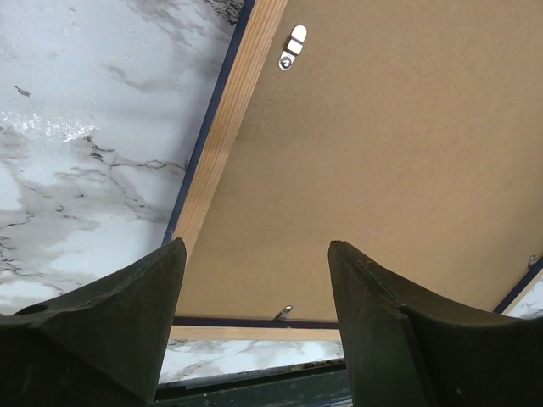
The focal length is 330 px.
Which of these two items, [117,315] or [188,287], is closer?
[117,315]

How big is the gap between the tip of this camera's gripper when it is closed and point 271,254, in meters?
0.106

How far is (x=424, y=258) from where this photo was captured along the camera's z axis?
324 mm

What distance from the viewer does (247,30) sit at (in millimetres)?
159

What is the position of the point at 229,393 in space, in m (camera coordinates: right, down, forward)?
(-0.046, 0.192, 0.341)

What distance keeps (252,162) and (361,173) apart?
85 millimetres

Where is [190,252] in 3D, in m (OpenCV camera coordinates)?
(-0.054, 0.029, 0.214)

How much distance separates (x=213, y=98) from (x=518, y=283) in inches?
17.83

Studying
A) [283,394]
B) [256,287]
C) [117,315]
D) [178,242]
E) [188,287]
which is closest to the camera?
[117,315]

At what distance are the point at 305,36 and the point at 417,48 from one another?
0.077 metres

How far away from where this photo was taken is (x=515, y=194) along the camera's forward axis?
0.321 m

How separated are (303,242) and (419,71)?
0.469ft

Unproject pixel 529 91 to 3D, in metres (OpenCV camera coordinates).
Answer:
(0.200, -0.091, 0.257)

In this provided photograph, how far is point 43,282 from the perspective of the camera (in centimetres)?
20.8

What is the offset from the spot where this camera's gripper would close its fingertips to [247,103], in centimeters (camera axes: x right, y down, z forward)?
(-0.8, -7.4, 2.7)

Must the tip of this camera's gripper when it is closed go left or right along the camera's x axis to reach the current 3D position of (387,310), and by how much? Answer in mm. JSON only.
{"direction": "right", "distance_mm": 33}

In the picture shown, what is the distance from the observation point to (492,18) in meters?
0.213

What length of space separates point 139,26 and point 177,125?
0.051m

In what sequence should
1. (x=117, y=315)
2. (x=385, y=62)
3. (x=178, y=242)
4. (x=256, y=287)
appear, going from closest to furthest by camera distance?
(x=117, y=315), (x=178, y=242), (x=385, y=62), (x=256, y=287)

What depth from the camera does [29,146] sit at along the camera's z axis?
0.168 m

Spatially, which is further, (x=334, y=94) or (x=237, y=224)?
(x=237, y=224)

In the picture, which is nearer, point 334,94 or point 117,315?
point 117,315

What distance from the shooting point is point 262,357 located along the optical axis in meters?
0.325

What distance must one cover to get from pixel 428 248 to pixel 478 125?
0.398 ft

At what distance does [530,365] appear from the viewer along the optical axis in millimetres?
41

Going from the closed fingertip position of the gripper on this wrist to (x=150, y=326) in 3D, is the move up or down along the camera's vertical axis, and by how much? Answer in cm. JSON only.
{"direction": "down", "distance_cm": 1.9}

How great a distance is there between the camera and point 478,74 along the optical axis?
232mm
